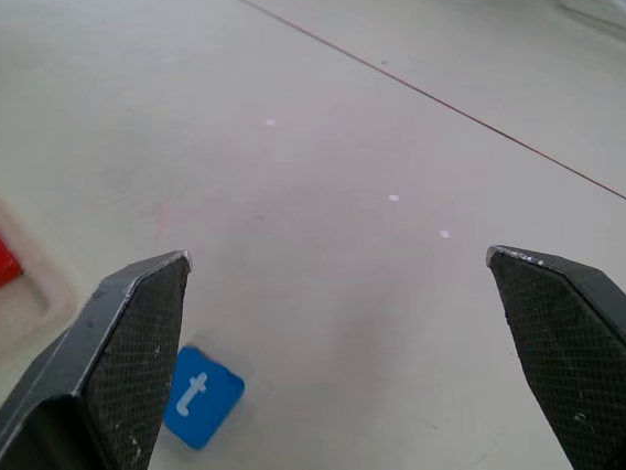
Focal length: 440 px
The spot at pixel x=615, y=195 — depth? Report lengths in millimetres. ~259mm
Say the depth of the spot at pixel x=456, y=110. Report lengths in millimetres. ~298mm
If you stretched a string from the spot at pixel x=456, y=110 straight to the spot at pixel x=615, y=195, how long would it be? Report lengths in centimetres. ~10.9cm
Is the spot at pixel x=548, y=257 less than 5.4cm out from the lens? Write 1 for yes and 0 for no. 0
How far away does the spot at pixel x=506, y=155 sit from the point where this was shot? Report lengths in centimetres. ~27.4cm
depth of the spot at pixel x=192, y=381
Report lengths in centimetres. ~17.1cm
